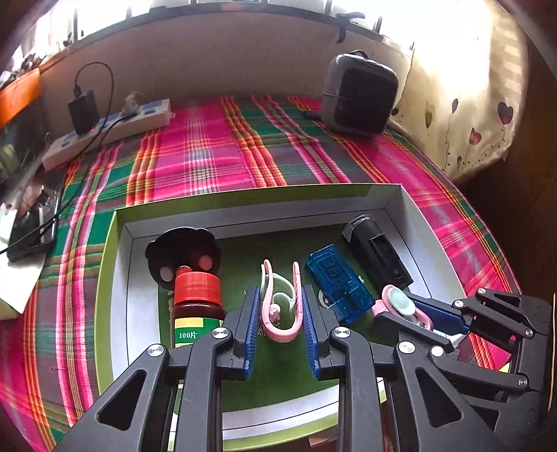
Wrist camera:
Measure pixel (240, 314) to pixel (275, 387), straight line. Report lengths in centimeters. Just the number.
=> 5.4
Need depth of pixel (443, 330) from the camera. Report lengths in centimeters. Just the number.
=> 9.8
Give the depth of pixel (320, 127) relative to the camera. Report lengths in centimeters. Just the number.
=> 30.8
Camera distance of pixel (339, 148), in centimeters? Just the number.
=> 27.2
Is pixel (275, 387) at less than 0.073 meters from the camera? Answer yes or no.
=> No.
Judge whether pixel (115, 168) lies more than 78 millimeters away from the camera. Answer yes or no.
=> Yes.
